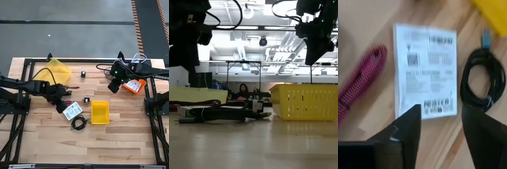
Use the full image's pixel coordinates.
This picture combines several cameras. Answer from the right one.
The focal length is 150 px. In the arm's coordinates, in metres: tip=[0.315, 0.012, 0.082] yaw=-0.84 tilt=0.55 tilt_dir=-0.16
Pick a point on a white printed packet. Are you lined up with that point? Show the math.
White printed packet: pixel (425, 70)
Going straight down, the gripper lands at: (407, 100)
Error right in the picture ~ 0.025 m
Error up in the picture ~ 0.038 m
Picture right, in the arm's axes = (cos(yaw), sin(yaw)) = (cos(-0.84), sin(-0.84)) = (0.667, -0.745)
Picture up, in the arm's axes = (-sin(yaw), cos(yaw)) = (0.745, 0.667)
Move = error right * picture right + error up * picture up = 0.025 * (0.667, -0.745) + 0.038 * (0.745, 0.667) = (0.045, 0.007) m
Goal = tip + move = (0.315, 0.012) + (0.045, 0.007) = (0.360, 0.019) m
Distance to move = sqrt(0.045**2 + 0.007**2) = 0.046 m
Lined up (within 0.02 m)? 0.046 >= 0.02, so no
